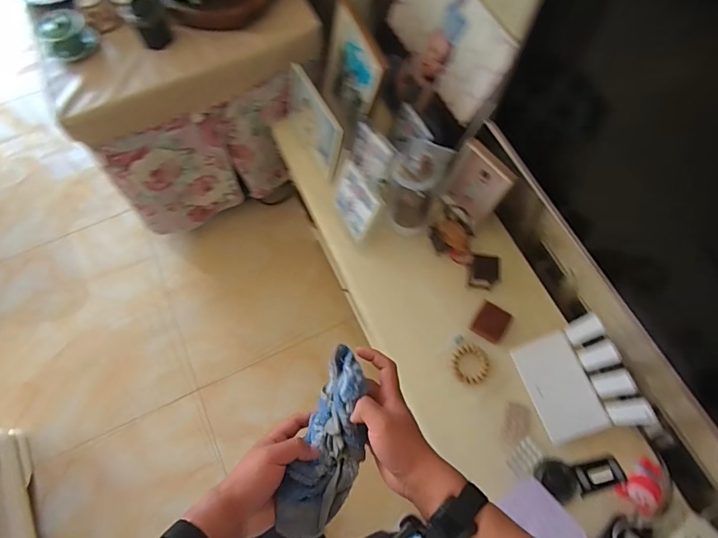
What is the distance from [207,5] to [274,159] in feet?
1.659

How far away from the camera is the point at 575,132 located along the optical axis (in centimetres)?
113.6

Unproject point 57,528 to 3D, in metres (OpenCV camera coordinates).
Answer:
(-0.912, 0.784, 1.310)

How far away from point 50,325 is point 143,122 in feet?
2.864

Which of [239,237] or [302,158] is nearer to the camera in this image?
[302,158]

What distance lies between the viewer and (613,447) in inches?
37.59

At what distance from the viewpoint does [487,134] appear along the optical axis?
1.063 meters

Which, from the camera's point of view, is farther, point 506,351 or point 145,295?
point 145,295

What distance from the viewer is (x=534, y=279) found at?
1083mm

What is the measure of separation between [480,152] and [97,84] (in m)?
0.995

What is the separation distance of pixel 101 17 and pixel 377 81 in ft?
2.429

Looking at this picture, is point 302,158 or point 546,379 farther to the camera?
point 302,158

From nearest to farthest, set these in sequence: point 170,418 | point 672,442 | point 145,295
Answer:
point 672,442
point 170,418
point 145,295

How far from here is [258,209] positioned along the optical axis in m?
1.761

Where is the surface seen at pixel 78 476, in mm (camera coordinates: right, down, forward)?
(-892, 658, 1375)

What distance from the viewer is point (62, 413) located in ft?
4.967

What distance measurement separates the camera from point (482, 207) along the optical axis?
1120mm

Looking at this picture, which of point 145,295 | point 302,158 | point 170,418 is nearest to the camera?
point 302,158

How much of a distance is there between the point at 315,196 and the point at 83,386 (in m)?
1.101

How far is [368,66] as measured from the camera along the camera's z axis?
3.536ft

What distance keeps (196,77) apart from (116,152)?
0.309 metres

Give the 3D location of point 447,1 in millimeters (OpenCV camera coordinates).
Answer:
(219, -661, 1068)

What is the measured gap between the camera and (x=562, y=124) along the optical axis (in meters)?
1.128
